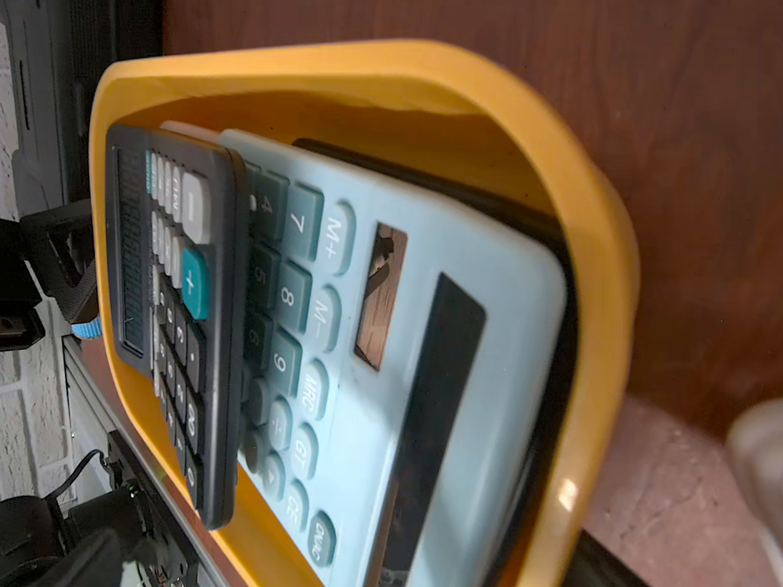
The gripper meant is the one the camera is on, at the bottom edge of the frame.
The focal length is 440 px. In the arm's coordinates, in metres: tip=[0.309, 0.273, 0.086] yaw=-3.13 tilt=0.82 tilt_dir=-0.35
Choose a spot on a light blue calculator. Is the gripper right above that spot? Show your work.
Light blue calculator: at (466, 438)
Spot straight below the gripper: (359, 542)
Offset right in the image ≈ 0.024 m
Offset up in the image ≈ 0.033 m
Image right, in the arm's axes = (cos(yaw), sin(yaw)) = (cos(-3.13), sin(-3.13)) = (-1.000, -0.012)
Image up, in the arm's axes = (-sin(yaw), cos(yaw)) = (0.012, -1.000)
Move = offset right × image right + offset up × image up = 0.024 × (-1.000, -0.012) + 0.033 × (0.012, -1.000) = (-0.024, -0.033) m
New position = tip + move = (0.309, 0.273) + (-0.024, -0.033) = (0.285, 0.240) m
Length of the move = √((-0.024)² + (-0.033)²) = 0.041 m
Lined up (within 0.02 m)? 0.041 ≥ 0.02, so no
